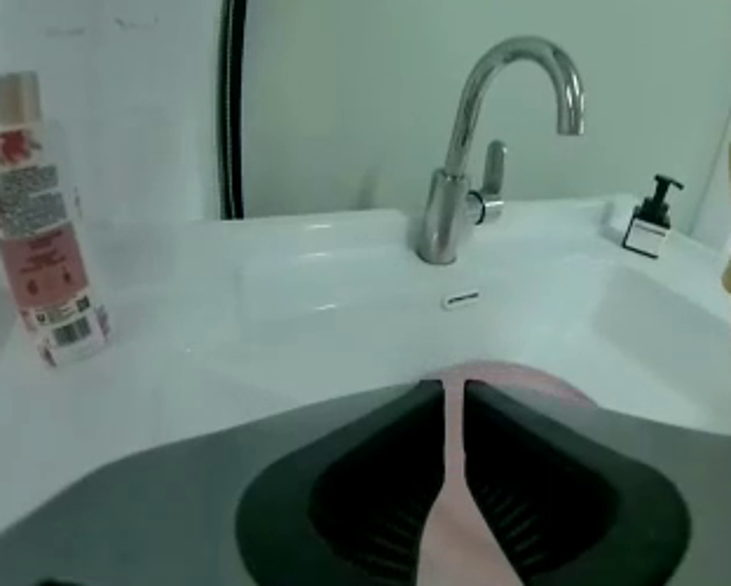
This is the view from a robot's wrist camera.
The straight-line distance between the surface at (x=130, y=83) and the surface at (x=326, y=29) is 27.3 cm.
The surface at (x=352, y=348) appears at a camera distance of 37.3 cm.
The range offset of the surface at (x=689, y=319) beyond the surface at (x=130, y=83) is 9.6 cm.
